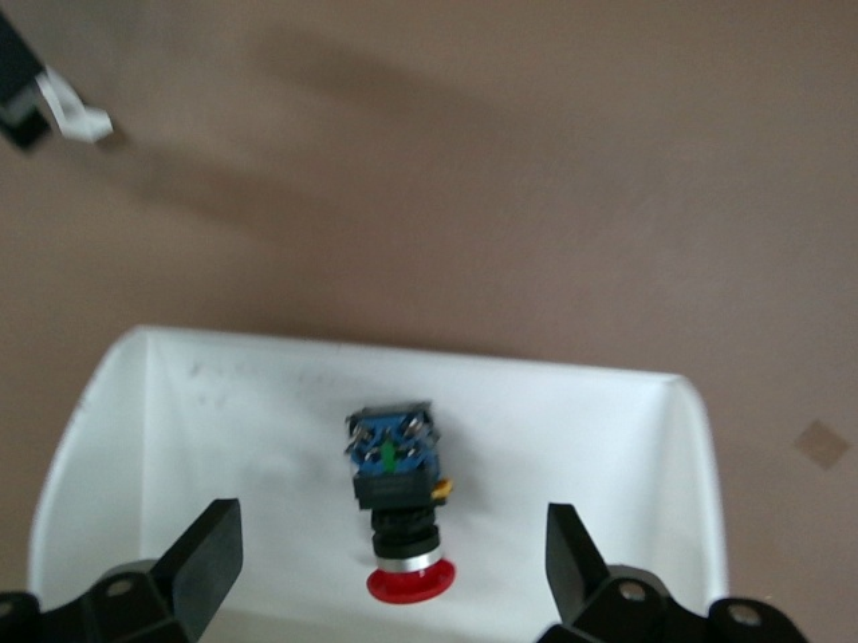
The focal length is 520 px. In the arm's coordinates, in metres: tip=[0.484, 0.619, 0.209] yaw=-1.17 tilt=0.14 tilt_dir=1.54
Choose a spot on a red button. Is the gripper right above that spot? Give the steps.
Red button: pixel (398, 517)
Going straight down, the gripper lands at: (431, 438)
Gap right in the picture ≈ -0.014 m
Gap up in the picture ≈ -0.035 m
Picture right, in the arm's axes = (cos(yaw), sin(yaw)) = (cos(-1.17), sin(-1.17)) = (0.390, -0.921)
Picture up, in the arm's axes = (-sin(yaw), cos(yaw)) = (0.921, 0.390)
Move = gap right · picture right + gap up · picture up = -0.014 · (0.390, -0.921) + (-0.035) · (0.921, 0.390) = (-0.038, -0.001) m
New position = tip + move = (0.484, 0.619) + (-0.038, -0.001) = (0.446, 0.618) m
Length of the move = √((-0.038)² + (-0.001)²) = 0.038 m
Lined up (within 0.02 m)? 0.038 ≥ 0.02, so no
